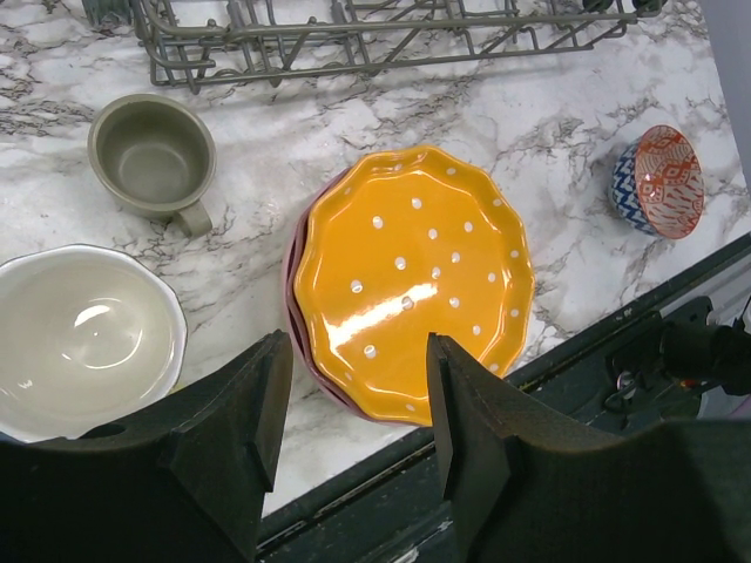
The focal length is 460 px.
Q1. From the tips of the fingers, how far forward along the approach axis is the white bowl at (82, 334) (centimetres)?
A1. It's 7.8 cm.

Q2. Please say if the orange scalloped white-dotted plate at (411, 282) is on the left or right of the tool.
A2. Should be right.

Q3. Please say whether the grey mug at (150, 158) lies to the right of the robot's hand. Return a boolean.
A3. false

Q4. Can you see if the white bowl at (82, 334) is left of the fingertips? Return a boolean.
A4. true

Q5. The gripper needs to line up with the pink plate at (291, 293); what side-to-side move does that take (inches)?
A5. Probably 1.9 in to the left.

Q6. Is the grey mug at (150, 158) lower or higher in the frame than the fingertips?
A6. The grey mug at (150, 158) is higher in the frame.

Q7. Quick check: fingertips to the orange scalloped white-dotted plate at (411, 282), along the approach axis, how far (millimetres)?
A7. Approximately 137 mm.

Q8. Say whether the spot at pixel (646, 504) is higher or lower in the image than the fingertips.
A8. The spot at pixel (646, 504) is lower in the image.

